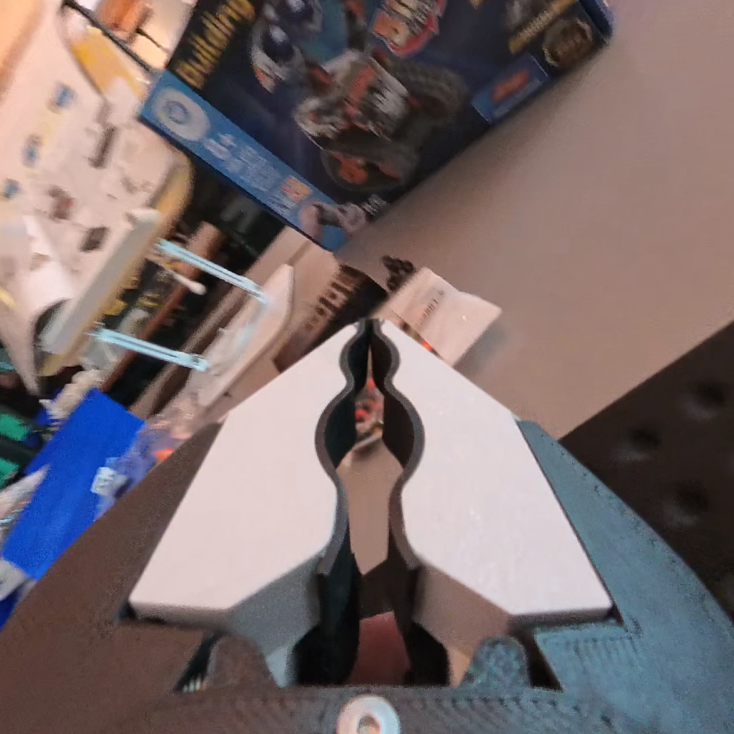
nearer item, the loose paper sheet at 448,318 vs the big robot-kit box at 376,27 ... the loose paper sheet
nearer item, the point at 439,348 vs the point at 729,301 ... the point at 729,301
nearer item, the point at 436,87 vs the table at 714,105 ... the table at 714,105
nearer item, the point at 223,316 vs the point at 140,579 ... the point at 140,579
nearer item, the point at 612,221 vs the point at 434,575 ... the point at 434,575
the table at 714,105 to the loose paper sheet at 448,318 dist ... 6.3 in
the point at 439,348 / the big robot-kit box at 376,27 distance ... 9.6 in
